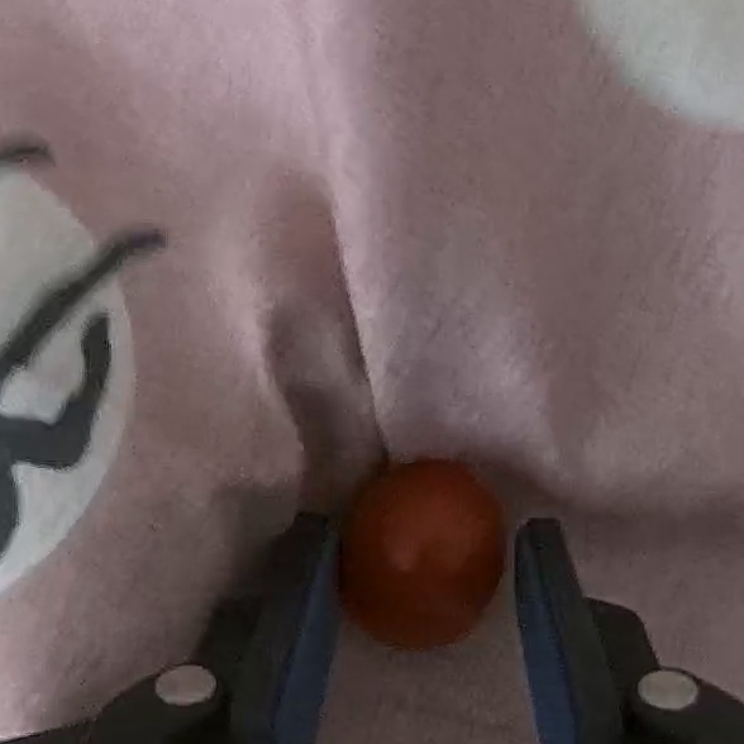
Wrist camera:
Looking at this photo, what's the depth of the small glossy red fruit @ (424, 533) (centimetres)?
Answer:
10.6 centimetres
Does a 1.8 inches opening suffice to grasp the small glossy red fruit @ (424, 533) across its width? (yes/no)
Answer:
yes
